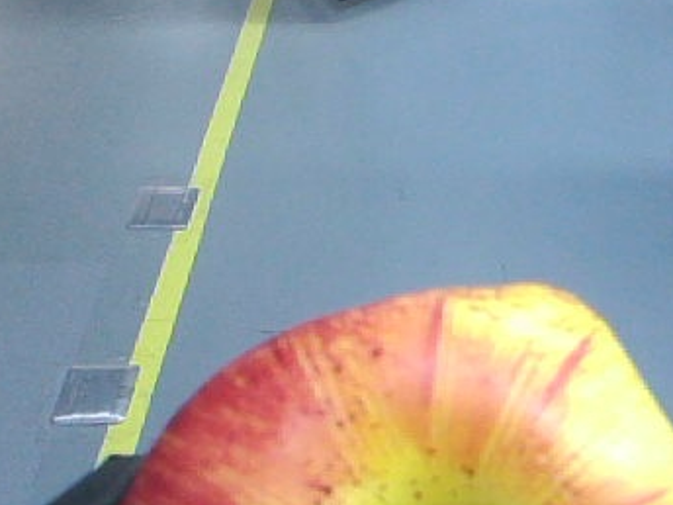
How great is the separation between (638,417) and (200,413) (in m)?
0.048

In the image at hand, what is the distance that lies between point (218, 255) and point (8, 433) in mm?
461

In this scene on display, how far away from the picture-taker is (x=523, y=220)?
5.788 feet

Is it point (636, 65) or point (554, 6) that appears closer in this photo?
point (636, 65)

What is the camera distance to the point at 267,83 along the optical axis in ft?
7.090

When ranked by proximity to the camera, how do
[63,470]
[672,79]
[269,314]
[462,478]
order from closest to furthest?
[462,478] → [63,470] → [269,314] → [672,79]

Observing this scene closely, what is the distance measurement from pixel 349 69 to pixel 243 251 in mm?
577

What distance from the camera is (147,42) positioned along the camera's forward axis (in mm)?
2336

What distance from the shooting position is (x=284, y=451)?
0.103 metres

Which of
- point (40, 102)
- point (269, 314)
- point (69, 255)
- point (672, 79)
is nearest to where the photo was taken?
point (269, 314)

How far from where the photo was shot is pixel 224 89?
216.5 centimetres

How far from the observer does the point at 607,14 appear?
2.203 m

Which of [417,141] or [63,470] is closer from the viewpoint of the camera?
[63,470]

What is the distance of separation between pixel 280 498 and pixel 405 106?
77.95 inches

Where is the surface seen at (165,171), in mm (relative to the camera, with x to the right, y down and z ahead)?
(-338, -161, 1987)

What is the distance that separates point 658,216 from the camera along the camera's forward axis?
68.11 inches

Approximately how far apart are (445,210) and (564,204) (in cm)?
22.5

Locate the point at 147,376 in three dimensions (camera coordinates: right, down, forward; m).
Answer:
(-0.306, 0.205, 1.620)

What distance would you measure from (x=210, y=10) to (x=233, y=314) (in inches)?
39.20

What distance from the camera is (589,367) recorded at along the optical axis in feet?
0.341

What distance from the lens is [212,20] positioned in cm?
236.6

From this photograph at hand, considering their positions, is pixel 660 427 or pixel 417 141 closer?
pixel 660 427

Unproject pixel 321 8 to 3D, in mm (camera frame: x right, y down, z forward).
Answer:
(-32, -582, 2353)
